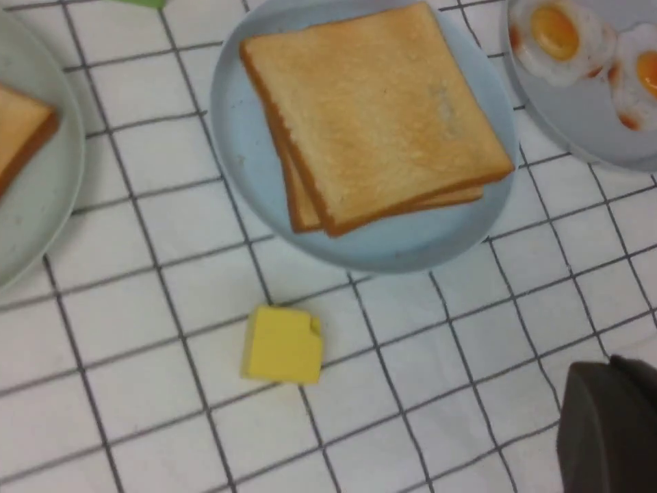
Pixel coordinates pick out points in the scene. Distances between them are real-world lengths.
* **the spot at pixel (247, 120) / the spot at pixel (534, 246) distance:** 19.4 centimeters
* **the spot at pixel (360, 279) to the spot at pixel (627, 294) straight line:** 18.7 centimeters
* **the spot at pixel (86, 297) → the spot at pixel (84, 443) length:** 6.9 centimeters
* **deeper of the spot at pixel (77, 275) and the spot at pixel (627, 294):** the spot at pixel (627, 294)
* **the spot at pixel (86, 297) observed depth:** 31.3 centimeters
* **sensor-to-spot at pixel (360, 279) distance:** 35.2 centimeters
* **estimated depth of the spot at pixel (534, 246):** 38.8 centimeters
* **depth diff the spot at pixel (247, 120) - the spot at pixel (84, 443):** 5.9 centimeters
